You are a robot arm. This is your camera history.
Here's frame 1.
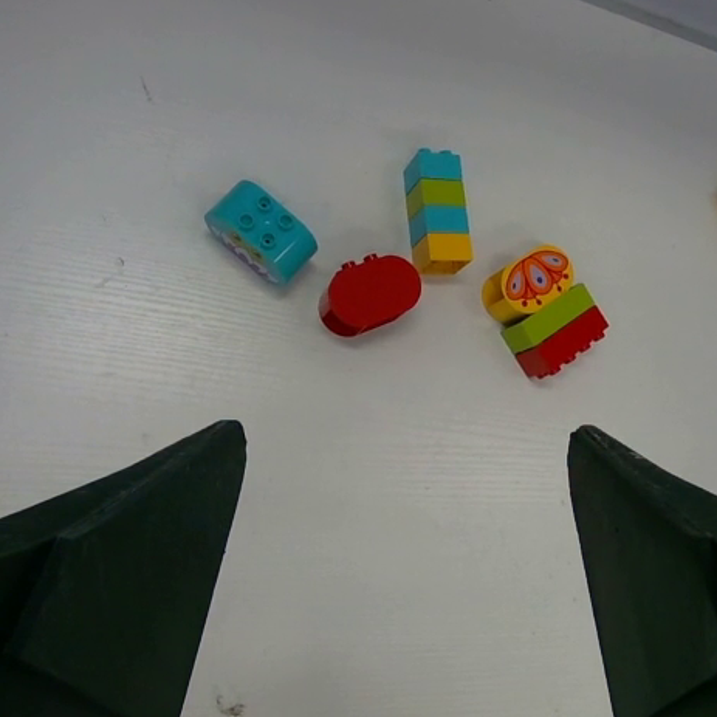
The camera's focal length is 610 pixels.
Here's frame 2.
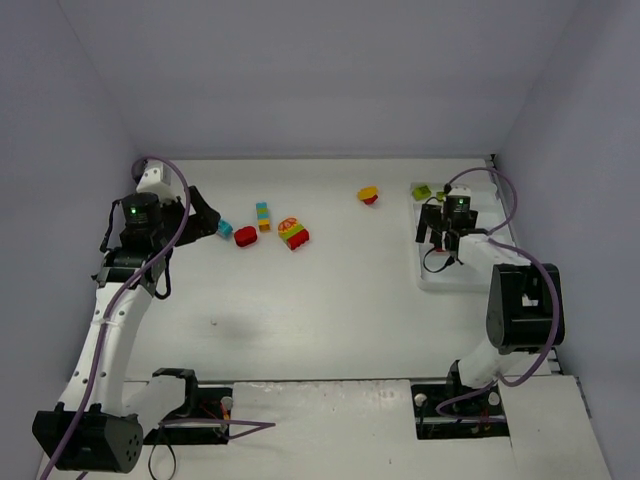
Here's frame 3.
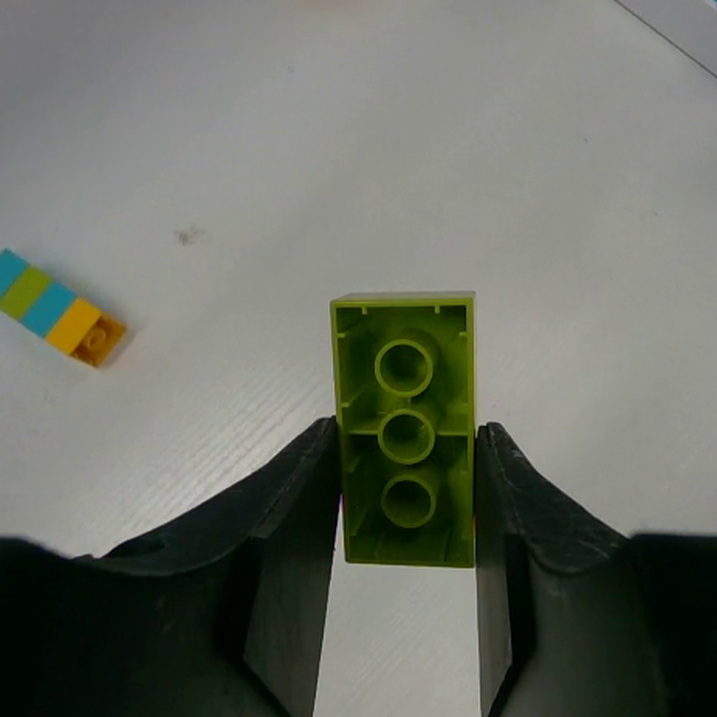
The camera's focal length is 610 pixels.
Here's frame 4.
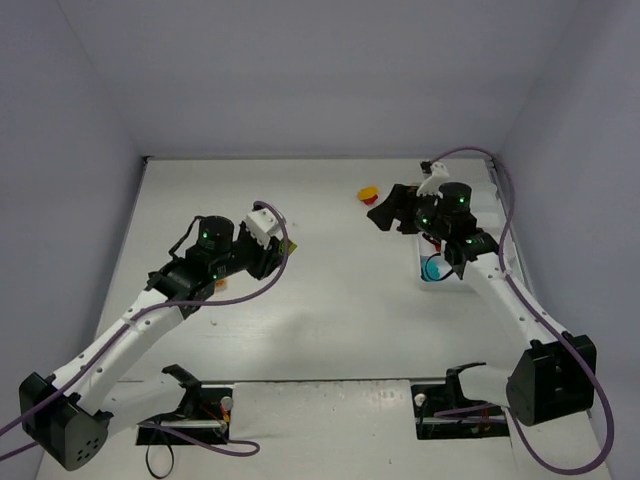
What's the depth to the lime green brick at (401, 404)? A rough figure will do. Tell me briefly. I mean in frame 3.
About 14 cm from the camera.
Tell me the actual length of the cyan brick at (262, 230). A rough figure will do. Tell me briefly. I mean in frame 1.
Maybe 6 cm.
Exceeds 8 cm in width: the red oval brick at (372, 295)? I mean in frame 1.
No.
